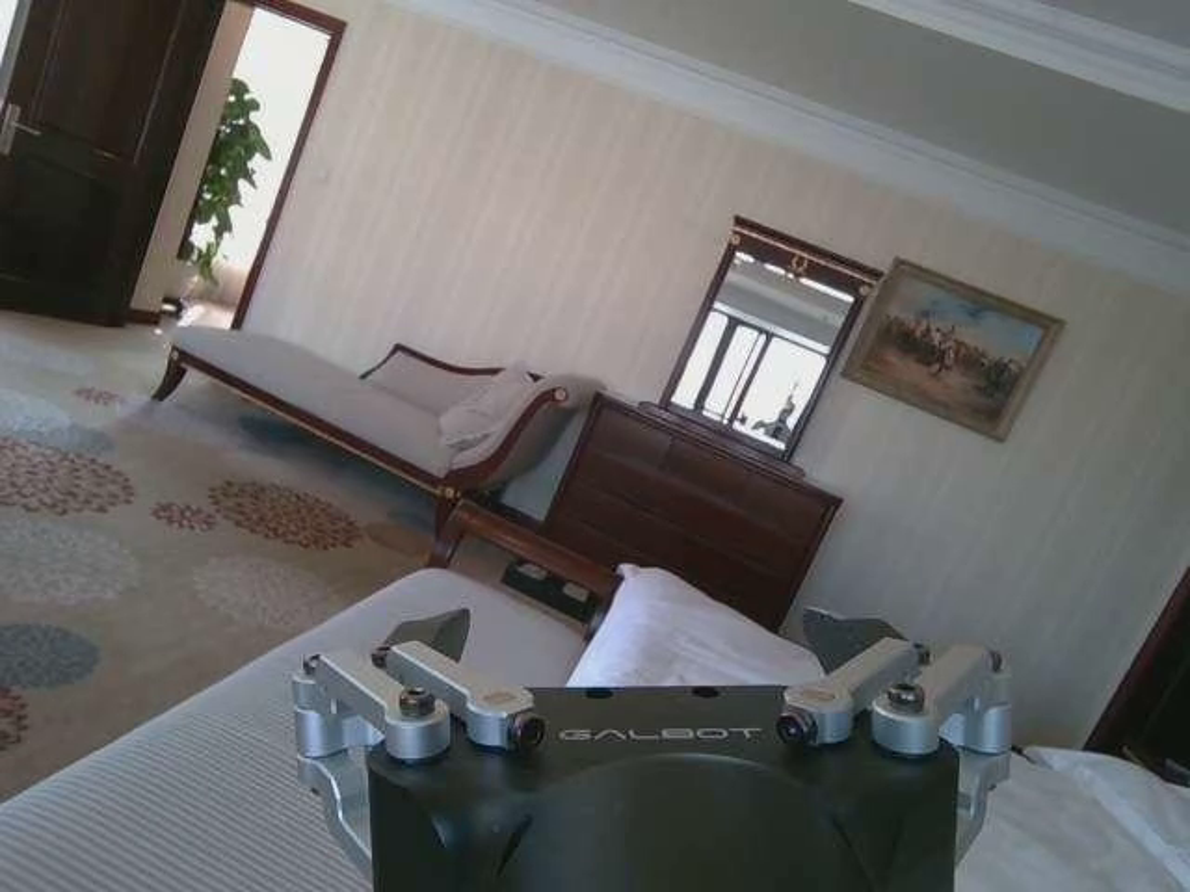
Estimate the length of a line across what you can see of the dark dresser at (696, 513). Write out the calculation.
Physical size ≈ 113.2 cm
Endpoints: (571, 460), (809, 561)
Size in pixels = √((809 − 571)² + (561 − 460)²) = 259 px
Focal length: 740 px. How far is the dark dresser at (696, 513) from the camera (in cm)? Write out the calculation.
Distance from the camera = focal length × physical size / size in pixels = 740 × 113.2 / 259 = 323.4 cm
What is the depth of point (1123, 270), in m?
3.281
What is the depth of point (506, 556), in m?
3.374
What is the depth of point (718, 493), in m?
3.219
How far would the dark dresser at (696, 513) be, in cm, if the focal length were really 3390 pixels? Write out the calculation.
Distance from the camera = focal length × physical size / size in pixels = 3390 × 113.2 / 259 = 1481.7 cm
